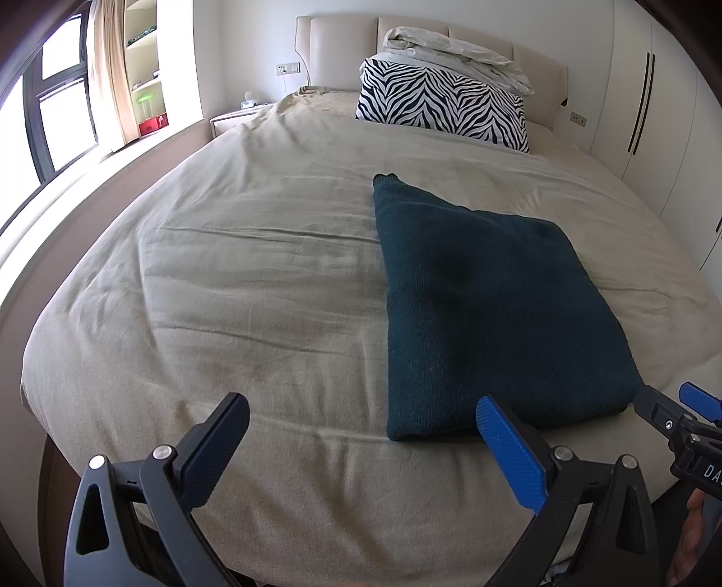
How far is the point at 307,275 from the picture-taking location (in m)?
0.256

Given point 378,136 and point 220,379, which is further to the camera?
point 378,136

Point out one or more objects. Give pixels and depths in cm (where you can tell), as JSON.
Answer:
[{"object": "bundled pale duvet", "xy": [456, 50]}, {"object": "bed", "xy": [226, 294], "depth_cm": 23.5}]

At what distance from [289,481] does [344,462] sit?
36mm

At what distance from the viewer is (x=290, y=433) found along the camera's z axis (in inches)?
6.39

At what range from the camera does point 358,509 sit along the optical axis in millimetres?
133

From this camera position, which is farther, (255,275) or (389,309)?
(255,275)

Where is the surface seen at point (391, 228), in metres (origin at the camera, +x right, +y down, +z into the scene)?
(0.027, -0.076, 0.244)

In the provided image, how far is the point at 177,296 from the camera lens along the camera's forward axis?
231 millimetres

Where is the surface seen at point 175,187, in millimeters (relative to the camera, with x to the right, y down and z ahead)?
(-355, -239, 401)

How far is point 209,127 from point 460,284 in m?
2.074

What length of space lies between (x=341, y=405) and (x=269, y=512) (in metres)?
0.087

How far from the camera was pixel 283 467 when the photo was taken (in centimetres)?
14.7

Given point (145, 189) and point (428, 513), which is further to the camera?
point (145, 189)

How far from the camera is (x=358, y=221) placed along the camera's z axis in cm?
31.9

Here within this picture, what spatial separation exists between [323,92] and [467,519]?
6.430 ft

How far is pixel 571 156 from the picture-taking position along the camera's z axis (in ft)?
2.665

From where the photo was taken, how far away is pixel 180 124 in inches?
50.68
